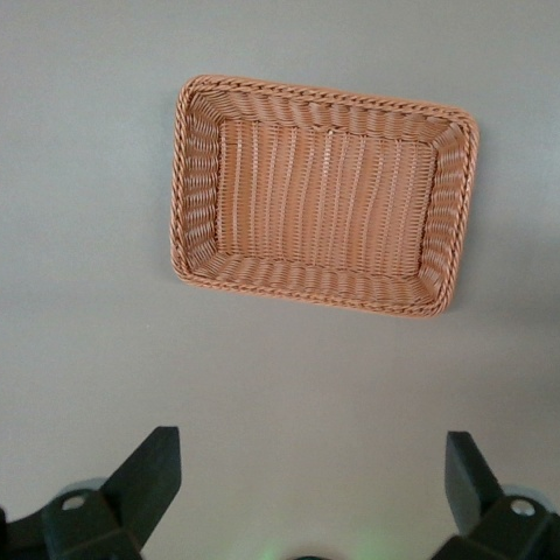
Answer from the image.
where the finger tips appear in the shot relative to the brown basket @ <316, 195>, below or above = below
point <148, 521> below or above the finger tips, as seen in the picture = below
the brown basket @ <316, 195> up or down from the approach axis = up
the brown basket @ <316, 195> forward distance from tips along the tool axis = 41.7 centimeters
